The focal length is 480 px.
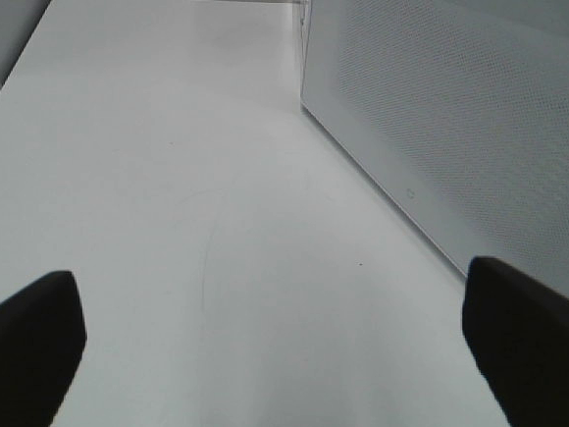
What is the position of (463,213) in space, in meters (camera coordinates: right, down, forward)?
(0.142, 0.000, 0.389)

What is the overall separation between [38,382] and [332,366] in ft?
0.96

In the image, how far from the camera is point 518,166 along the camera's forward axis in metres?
0.33

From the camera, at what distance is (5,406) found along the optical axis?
3.45 inches

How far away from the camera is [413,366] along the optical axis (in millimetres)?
372

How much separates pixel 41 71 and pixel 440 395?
1.767 ft

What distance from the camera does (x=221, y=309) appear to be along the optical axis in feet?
1.28

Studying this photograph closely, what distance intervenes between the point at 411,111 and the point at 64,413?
1.113 ft

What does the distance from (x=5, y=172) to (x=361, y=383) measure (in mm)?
379

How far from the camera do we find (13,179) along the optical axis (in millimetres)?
461

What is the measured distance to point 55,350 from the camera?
0.348ft

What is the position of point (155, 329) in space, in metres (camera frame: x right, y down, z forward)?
(-0.100, 0.089, 0.377)

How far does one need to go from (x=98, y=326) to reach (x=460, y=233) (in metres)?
0.30

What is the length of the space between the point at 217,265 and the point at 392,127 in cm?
19.3

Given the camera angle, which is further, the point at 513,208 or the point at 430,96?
the point at 430,96

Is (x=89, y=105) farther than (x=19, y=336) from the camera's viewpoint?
Yes

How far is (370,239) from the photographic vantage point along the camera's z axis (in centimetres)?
44.2

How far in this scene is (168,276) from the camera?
0.41 metres

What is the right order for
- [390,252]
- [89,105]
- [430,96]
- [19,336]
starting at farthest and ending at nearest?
[89,105] > [390,252] > [430,96] > [19,336]

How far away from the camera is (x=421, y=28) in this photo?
35.0 centimetres

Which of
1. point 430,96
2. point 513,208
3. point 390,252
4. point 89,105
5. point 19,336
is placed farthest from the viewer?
point 89,105

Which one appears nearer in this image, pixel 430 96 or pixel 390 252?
pixel 430 96

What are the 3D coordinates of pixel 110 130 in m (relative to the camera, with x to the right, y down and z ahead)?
(-0.185, -0.089, 0.510)
